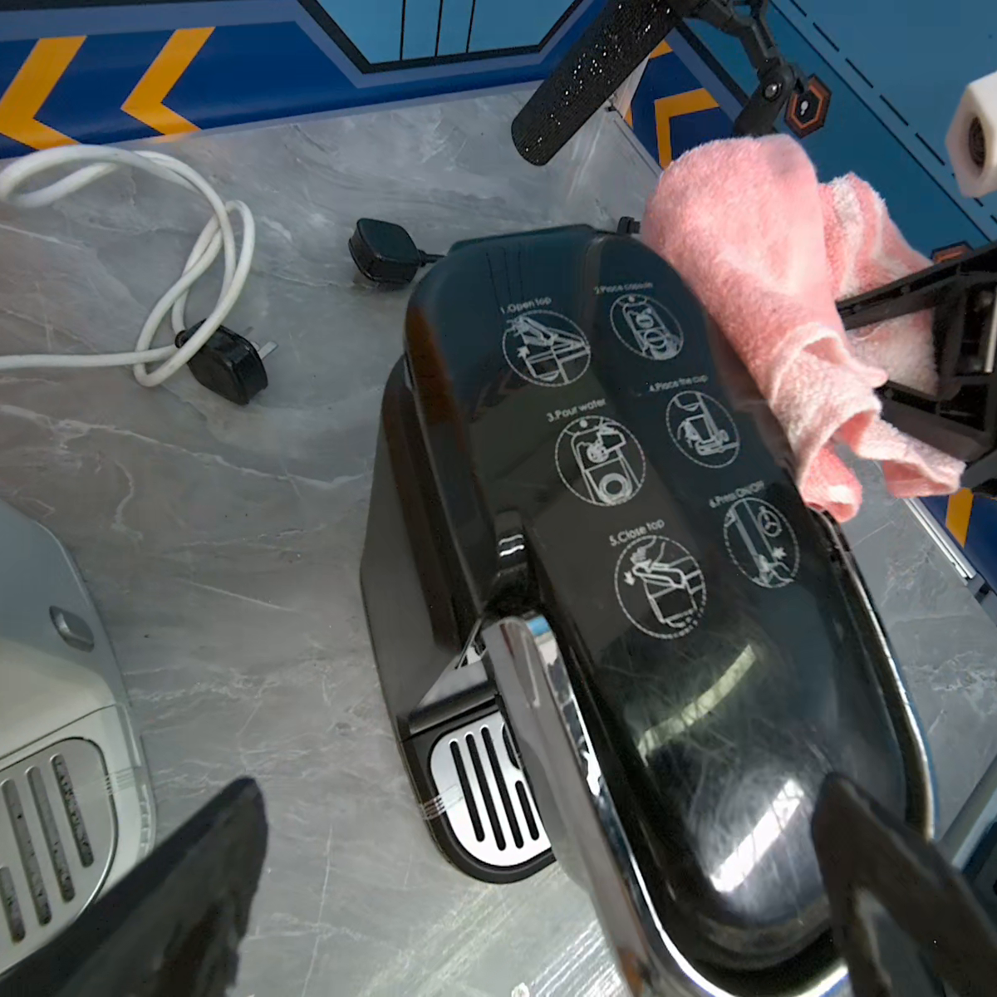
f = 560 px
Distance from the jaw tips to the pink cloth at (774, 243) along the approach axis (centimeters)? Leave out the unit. 14.8
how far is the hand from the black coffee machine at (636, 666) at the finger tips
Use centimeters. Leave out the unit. 3.4
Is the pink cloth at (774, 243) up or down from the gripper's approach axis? up
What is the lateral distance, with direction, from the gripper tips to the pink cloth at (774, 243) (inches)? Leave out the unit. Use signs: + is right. +3.2
